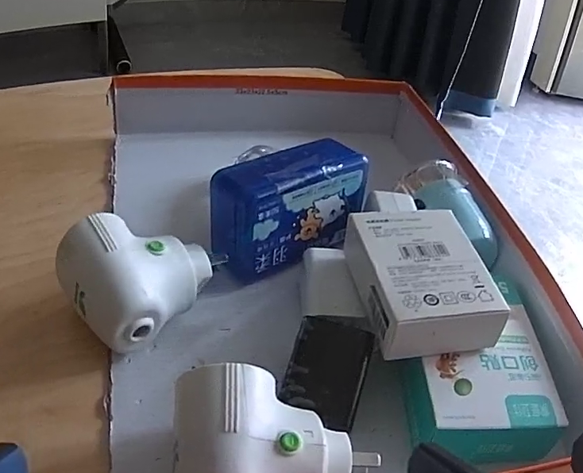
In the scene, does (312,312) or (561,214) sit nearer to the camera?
(312,312)

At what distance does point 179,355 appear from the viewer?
0.949ft

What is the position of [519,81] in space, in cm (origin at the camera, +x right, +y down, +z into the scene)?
(62.8, -43.5, 150.7)

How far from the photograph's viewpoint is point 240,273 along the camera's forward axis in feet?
1.08

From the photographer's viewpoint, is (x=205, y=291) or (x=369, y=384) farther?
(x=205, y=291)

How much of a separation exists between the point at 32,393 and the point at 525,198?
1.18m

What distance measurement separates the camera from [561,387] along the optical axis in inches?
10.93

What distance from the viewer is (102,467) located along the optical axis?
23.6cm

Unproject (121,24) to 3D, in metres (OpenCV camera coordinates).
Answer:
(-0.500, -0.661, 1.687)

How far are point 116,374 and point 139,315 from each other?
0.123ft

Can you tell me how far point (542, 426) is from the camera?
0.818 feet

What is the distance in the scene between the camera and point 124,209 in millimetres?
375

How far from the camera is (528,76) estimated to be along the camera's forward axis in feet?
5.95

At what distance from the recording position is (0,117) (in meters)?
0.46

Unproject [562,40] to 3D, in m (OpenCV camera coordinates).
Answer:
(0.836, -0.618, 1.619)

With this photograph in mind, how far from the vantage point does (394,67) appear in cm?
152.5

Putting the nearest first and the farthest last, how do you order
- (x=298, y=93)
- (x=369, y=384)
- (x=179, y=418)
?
(x=179, y=418) → (x=369, y=384) → (x=298, y=93)

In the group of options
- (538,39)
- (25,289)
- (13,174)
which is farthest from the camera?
(538,39)

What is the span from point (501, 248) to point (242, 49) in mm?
1410

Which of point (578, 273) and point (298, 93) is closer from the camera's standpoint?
point (298, 93)

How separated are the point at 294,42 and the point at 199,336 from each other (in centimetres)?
155.3

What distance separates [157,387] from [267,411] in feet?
0.26

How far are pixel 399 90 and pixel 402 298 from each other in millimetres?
260
